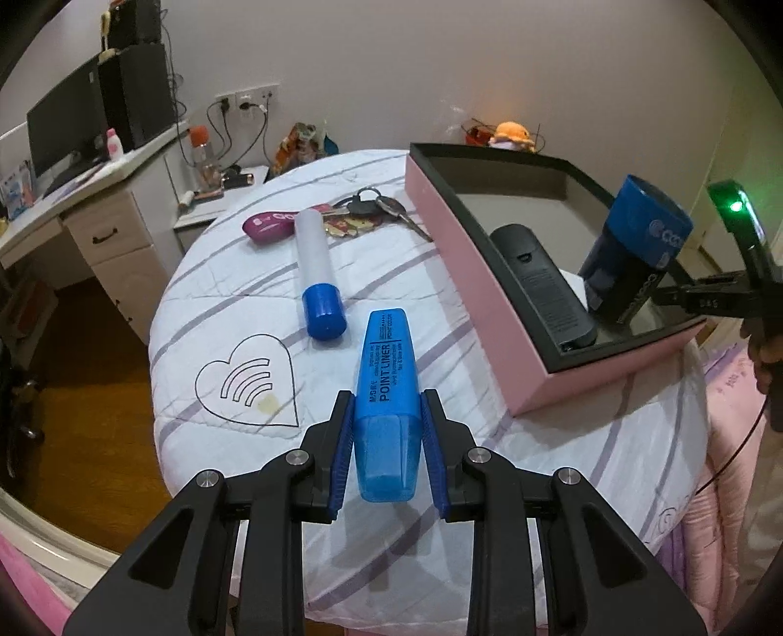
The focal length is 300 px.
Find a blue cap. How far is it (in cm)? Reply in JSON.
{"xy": [324, 316], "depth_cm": 17.7}
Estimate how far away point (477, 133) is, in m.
1.060
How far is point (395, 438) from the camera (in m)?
0.098
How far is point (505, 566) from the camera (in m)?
0.040
